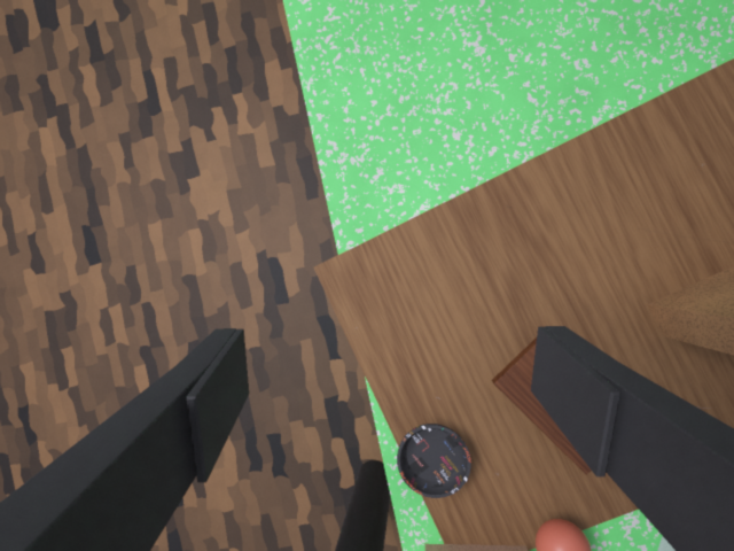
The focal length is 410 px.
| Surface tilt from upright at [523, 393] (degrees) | 90 degrees |
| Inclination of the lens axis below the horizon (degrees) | 83 degrees |
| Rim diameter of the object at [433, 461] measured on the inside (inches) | 2.3 inches |
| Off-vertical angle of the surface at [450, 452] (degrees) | 90 degrees |
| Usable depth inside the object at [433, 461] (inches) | 0.5 inches |
